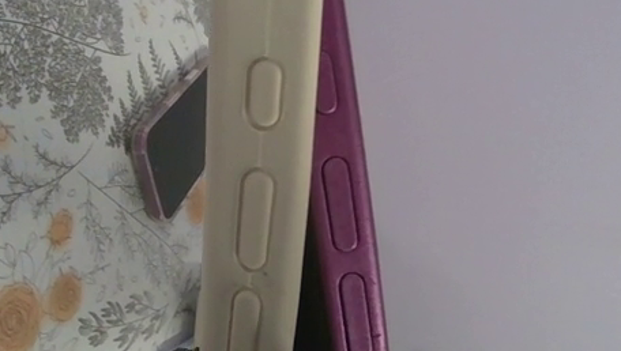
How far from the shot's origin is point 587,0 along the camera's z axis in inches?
29.11

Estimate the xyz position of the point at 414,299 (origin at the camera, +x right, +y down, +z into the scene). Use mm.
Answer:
(130, 160, 787)

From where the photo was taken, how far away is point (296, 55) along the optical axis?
64 millimetres

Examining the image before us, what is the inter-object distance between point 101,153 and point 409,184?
20.12 inches

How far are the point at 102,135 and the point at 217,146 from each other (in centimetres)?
30.3

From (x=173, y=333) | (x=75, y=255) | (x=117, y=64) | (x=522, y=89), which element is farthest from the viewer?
(x=522, y=89)

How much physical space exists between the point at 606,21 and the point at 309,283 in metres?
0.759

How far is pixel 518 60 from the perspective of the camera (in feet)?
2.486

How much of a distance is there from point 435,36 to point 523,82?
0.396ft

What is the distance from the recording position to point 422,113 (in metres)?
0.784

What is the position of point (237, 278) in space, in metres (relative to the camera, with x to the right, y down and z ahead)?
(-0.009, 0.012, 0.068)

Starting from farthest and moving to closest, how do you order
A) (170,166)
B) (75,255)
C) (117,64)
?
(170,166)
(117,64)
(75,255)

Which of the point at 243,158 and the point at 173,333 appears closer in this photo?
the point at 243,158

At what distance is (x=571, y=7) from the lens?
29.27 inches

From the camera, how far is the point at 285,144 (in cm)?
6.6

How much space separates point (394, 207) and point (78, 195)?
1.731 ft

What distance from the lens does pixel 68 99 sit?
311mm

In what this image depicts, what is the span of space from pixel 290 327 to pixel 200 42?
17.12 inches

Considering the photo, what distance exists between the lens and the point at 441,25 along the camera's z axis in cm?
77.8

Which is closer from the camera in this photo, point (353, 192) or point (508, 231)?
point (353, 192)

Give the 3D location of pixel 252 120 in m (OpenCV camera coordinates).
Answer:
(-0.007, -0.006, 0.065)

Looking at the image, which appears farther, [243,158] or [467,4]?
[467,4]

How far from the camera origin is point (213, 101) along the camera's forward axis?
65 mm
